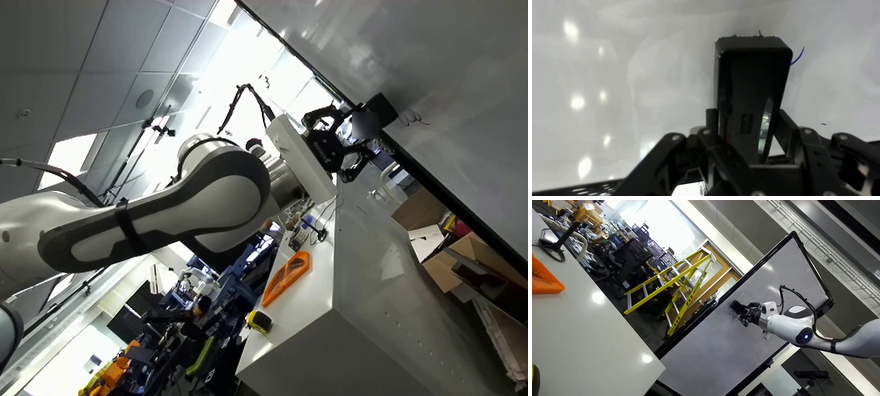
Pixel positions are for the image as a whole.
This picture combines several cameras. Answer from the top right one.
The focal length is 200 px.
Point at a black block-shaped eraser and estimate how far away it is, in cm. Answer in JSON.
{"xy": [752, 79], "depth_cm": 13.9}
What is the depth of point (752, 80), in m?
0.140
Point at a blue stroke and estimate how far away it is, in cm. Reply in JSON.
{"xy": [798, 56], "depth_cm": 19.6}
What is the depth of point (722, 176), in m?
0.085
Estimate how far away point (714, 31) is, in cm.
16.7
